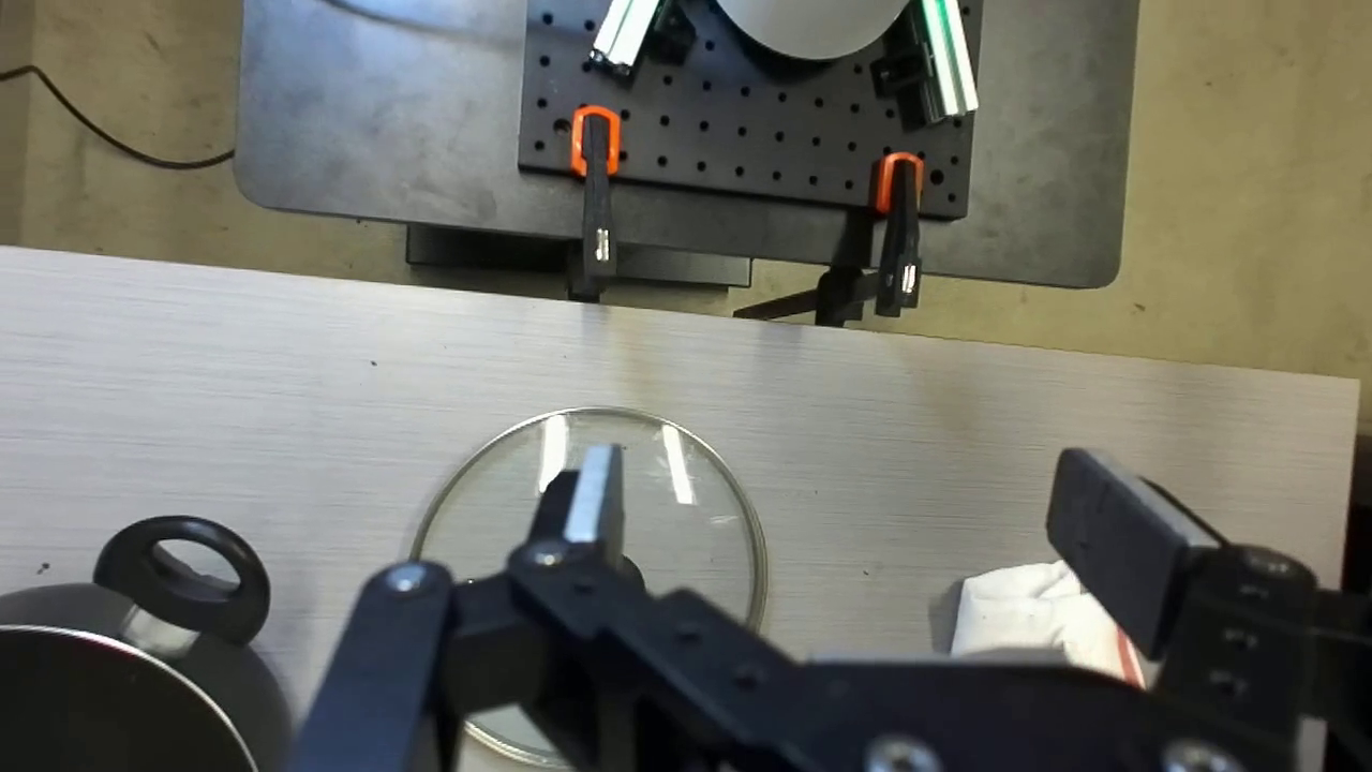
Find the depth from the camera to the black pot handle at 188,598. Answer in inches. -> 15.7 in.
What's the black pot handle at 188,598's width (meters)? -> 0.055 m.
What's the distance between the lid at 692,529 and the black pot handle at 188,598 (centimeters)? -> 30.6 cm.
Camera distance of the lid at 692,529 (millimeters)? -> 564 mm.
